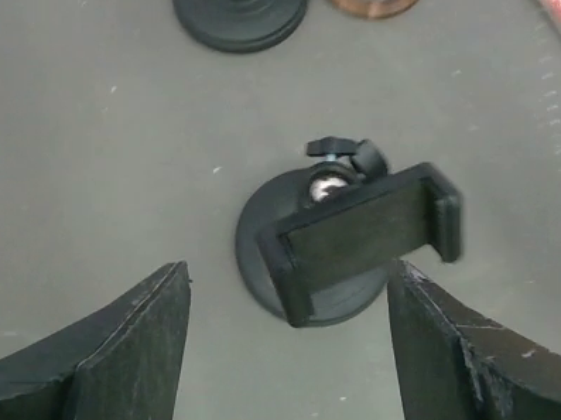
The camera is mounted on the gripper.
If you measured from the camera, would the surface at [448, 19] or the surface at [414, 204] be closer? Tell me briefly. Should be the surface at [414, 204].
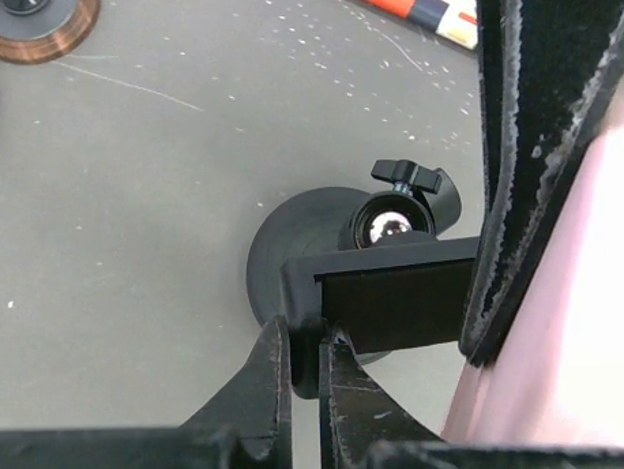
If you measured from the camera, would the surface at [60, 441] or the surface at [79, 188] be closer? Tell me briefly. Should be the surface at [60, 441].
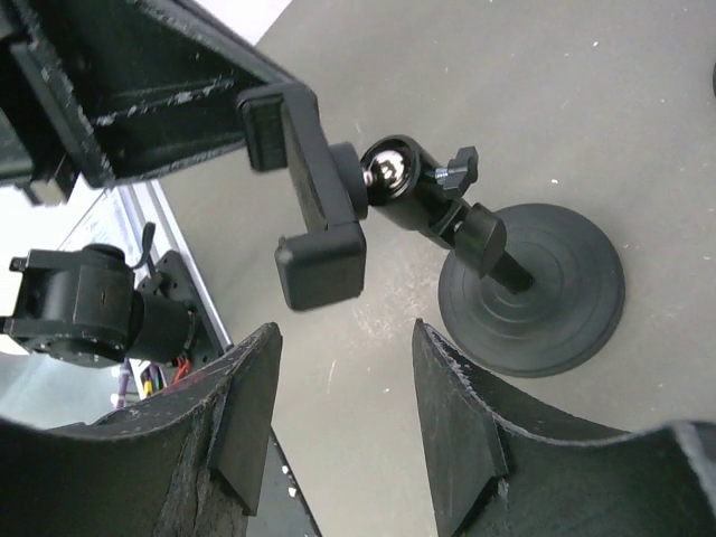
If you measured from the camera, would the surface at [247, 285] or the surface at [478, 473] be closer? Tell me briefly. Should be the surface at [478, 473].
